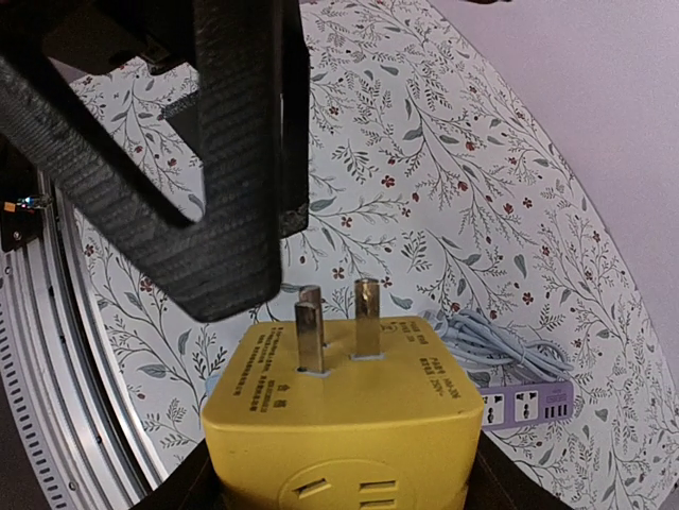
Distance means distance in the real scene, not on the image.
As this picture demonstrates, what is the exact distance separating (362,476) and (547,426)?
0.439 meters

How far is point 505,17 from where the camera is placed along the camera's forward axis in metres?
0.482

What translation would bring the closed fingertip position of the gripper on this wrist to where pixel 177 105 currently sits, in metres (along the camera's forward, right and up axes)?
(0.041, -0.070, 0.115)

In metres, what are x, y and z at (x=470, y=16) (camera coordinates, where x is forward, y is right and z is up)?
(0.545, 0.240, 0.438)

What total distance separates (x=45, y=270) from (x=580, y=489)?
0.757 meters

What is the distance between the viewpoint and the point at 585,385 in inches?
15.66

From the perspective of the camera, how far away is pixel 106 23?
65 mm

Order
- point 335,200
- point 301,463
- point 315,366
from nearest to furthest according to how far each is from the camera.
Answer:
point 301,463
point 315,366
point 335,200

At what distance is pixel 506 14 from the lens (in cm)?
47.7

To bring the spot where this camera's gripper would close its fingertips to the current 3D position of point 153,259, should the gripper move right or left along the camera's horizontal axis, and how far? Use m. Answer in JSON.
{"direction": "left", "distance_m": 0.028}

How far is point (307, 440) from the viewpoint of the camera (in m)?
0.062

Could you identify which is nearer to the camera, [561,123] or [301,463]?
[301,463]

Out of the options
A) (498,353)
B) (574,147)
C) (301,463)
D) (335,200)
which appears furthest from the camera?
(574,147)

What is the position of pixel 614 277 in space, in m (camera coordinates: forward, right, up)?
(0.462, 0.435, -0.040)

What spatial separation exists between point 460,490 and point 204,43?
0.096 metres

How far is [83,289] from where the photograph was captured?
1.132 ft

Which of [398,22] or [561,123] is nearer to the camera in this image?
[561,123]

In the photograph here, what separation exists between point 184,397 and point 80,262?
0.203 metres

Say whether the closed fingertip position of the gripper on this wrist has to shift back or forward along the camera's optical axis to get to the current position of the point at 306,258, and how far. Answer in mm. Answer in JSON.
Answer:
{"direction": "forward", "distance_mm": 305}

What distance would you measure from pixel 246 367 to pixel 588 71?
0.583 metres

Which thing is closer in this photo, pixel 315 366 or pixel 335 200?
pixel 315 366

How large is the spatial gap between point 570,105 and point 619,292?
0.306 meters

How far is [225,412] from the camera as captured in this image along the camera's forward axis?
2.61 inches

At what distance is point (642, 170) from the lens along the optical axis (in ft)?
1.285

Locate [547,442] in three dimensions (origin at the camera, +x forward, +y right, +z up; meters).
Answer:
(0.366, 0.264, -0.241)

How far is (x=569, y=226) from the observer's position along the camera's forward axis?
475 millimetres

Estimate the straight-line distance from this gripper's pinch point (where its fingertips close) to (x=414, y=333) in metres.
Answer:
0.037
